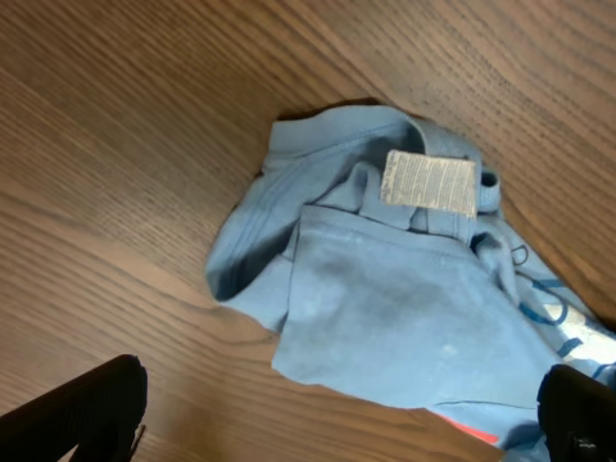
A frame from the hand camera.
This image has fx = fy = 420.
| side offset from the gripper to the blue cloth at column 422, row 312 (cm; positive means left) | -4.3 |
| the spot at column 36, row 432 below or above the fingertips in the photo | below |
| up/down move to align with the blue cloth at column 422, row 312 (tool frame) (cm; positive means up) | -6.7 |
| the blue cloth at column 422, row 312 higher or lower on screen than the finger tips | higher |
